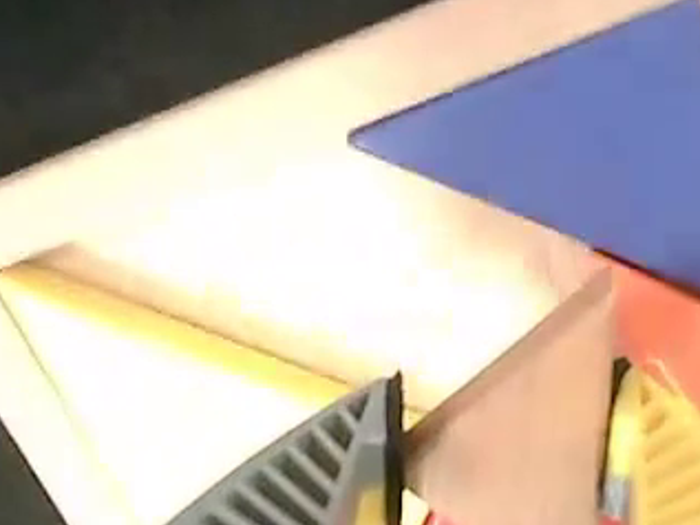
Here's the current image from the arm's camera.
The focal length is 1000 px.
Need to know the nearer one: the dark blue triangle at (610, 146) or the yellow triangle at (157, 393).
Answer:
the dark blue triangle
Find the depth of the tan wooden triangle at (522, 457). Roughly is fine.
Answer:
12cm
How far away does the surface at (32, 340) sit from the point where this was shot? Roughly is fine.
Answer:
15cm
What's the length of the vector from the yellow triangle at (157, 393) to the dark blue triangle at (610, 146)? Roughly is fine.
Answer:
7cm
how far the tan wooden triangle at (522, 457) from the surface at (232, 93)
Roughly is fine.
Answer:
6cm
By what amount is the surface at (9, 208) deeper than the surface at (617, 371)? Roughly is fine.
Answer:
2cm
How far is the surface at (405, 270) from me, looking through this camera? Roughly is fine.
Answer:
14cm
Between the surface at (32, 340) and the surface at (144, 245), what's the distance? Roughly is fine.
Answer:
2cm
